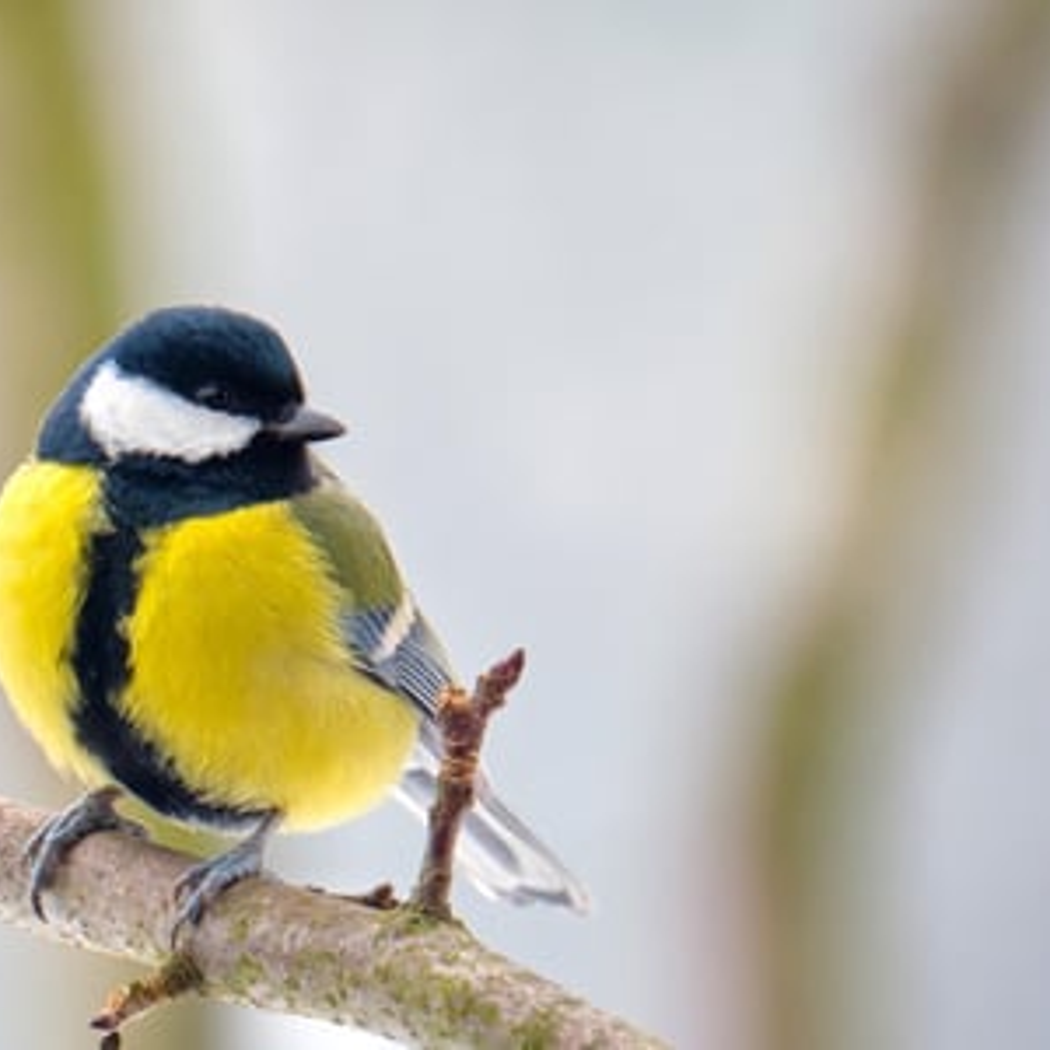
(1) Before the grasp: does the bird located at 215,621 fit within a 1 in grip aperture? (yes/no)
Solution: no
(2) Estimate the camera's range to the bird located at 215,621. (in inches) Just the number.
Solution: 21.4
